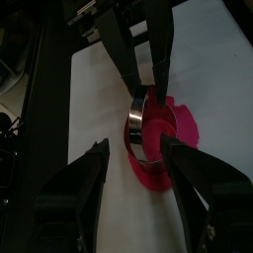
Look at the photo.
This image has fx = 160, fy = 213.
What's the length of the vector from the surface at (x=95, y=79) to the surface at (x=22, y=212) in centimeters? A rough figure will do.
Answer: 20 centimeters
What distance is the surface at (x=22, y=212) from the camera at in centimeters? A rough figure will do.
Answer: 23 centimeters
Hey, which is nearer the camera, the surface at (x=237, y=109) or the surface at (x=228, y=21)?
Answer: The surface at (x=237, y=109)
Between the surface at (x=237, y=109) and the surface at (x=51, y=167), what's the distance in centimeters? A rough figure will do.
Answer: 27 centimeters
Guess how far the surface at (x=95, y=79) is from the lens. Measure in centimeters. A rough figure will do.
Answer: 29 centimeters
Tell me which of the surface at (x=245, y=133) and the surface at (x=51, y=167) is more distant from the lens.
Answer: The surface at (x=51, y=167)
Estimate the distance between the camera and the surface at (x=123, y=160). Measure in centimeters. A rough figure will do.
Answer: 21 centimeters
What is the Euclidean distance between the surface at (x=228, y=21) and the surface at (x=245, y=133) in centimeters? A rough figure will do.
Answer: 15 centimeters
